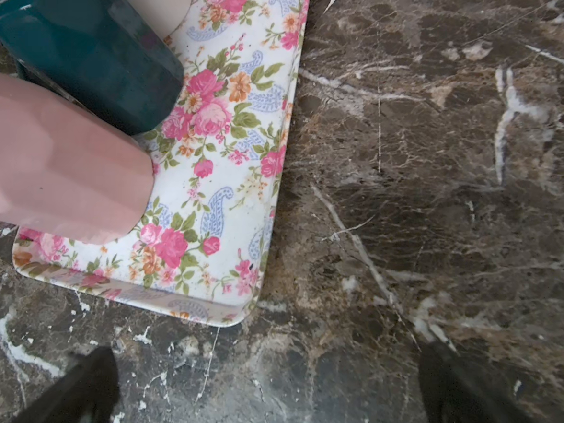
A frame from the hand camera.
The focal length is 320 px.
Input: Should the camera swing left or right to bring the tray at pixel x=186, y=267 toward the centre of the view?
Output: left
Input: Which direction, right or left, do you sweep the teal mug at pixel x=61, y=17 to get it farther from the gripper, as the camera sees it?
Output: left
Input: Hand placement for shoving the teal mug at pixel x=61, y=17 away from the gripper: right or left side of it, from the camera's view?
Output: right
